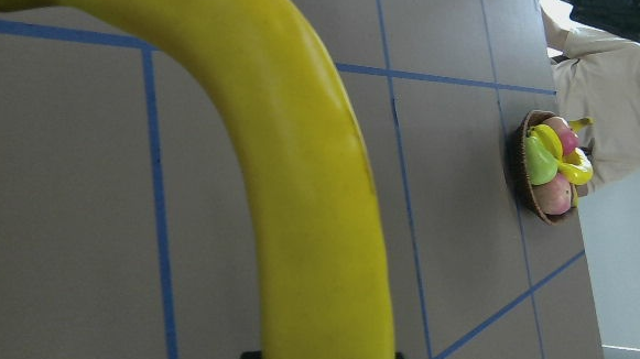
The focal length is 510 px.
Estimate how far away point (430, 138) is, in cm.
79.0
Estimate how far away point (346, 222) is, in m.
0.13
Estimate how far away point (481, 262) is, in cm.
84.6
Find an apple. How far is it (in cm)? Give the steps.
Location: (553, 196)
Edges: (537, 204), (570, 188)
Size in the image = sqrt((570 - 537)^2 + (204 - 188)^2) = 37 px
Actual size: about 7.1 cm
Distance from the camera = focal length * actual size / size in the image = 510 * 7.1 / 37 = 97.9 cm
